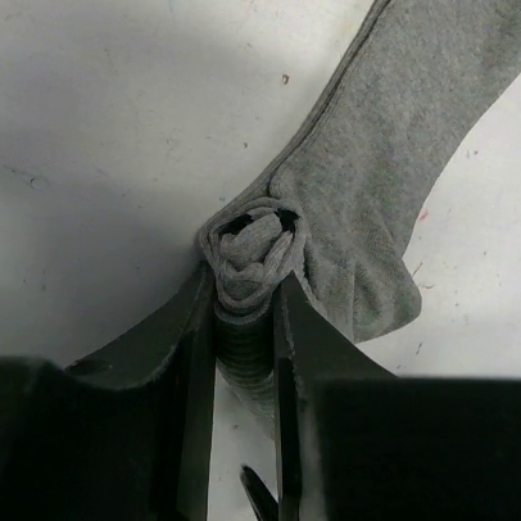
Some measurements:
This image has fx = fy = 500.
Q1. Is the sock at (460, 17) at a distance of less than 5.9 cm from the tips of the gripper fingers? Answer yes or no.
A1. no

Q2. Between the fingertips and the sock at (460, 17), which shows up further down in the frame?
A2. the fingertips

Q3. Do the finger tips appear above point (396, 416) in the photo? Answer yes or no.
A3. yes

